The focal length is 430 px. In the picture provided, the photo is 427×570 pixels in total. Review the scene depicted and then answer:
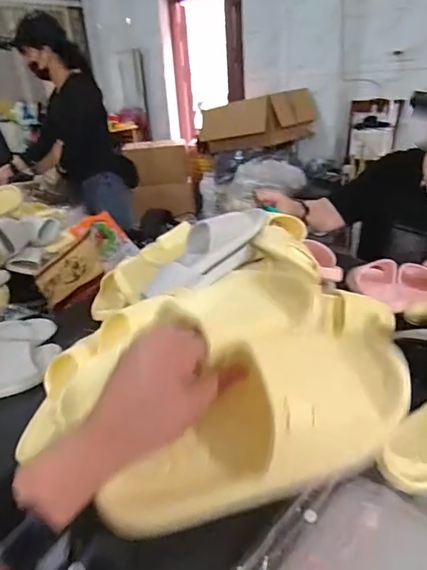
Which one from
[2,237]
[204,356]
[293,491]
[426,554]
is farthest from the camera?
[2,237]

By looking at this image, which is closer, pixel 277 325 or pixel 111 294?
pixel 277 325

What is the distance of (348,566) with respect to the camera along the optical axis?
1.428 ft

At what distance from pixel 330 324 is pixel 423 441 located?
9.98 inches

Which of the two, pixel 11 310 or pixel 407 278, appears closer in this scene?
pixel 407 278

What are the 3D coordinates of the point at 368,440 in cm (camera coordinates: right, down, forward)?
(11.4, 11.4, 31.3)

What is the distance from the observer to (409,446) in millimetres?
516

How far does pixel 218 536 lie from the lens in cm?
52.8

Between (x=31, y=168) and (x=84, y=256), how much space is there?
149.2 cm

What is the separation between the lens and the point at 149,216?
1323 millimetres

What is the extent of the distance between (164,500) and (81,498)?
58 mm

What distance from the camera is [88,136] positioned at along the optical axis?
2054mm

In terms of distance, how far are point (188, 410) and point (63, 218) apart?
1785 millimetres

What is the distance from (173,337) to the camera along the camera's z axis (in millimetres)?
331

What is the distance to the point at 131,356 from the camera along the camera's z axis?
1.060ft

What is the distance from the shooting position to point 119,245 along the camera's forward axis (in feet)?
3.94

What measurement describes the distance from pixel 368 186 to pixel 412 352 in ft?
2.12

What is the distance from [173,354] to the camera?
32.7cm

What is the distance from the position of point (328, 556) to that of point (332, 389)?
25.1 cm

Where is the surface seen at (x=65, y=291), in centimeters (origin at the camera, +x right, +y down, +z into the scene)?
(-35.6, 1.5, 102.5)

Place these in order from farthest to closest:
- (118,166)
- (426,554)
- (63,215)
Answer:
(118,166), (63,215), (426,554)

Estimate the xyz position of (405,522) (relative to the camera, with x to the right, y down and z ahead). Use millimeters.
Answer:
(202, 249, 447)
